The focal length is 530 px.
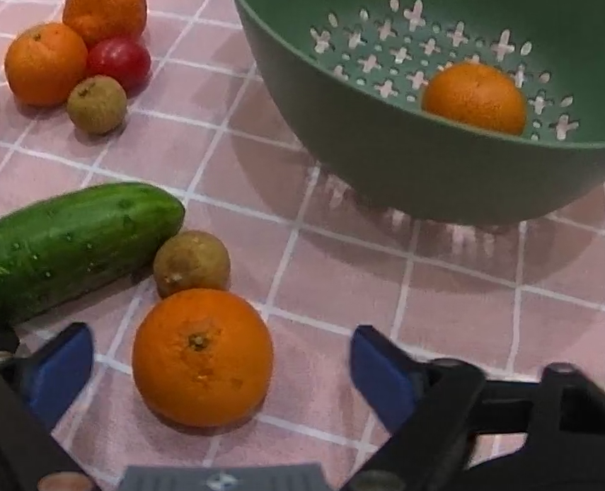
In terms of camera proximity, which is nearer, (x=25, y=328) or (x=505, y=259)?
(x=25, y=328)

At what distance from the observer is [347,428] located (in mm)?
169

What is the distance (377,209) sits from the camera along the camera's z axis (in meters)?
0.215

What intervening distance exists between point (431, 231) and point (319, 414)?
8.6 centimetres

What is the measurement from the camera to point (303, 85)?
15.4 cm

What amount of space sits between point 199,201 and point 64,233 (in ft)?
0.226

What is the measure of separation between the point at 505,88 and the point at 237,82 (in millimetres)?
127

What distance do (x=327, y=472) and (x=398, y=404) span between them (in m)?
0.068

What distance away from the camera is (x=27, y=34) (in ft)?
0.683

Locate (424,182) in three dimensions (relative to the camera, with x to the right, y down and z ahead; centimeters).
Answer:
(3.8, -1.9, 16.1)

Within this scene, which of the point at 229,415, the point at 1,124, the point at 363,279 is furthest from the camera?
the point at 1,124

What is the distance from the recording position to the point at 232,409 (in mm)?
141

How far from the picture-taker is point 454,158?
14.3 centimetres

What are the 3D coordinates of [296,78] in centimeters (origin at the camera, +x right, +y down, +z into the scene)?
(-0.1, -5.0, 15.5)

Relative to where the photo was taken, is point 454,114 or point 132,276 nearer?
point 132,276

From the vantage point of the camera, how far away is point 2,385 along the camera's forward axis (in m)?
0.078

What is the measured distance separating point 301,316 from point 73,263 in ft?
0.266

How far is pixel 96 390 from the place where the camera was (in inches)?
6.36

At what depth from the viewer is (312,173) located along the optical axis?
222 millimetres

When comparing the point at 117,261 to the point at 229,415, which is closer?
the point at 229,415

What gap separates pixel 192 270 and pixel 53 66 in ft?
0.413

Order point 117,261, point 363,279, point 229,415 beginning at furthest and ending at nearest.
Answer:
point 363,279 > point 117,261 > point 229,415

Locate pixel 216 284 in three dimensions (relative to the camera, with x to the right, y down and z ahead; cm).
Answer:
(-2.7, 1.2, 16.6)
